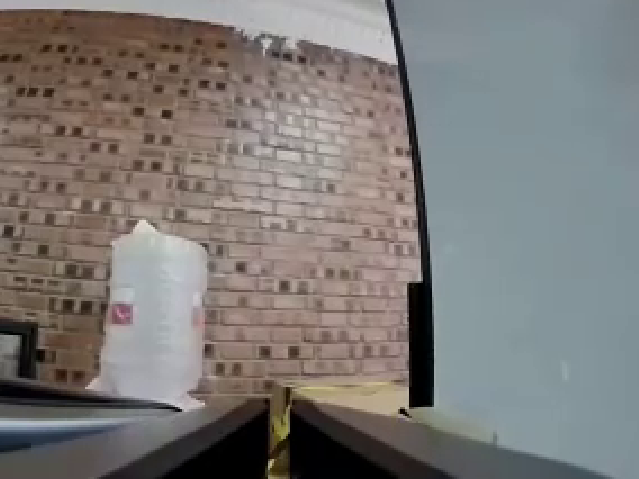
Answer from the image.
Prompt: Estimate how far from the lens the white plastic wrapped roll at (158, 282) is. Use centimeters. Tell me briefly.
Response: About 84.0 cm.

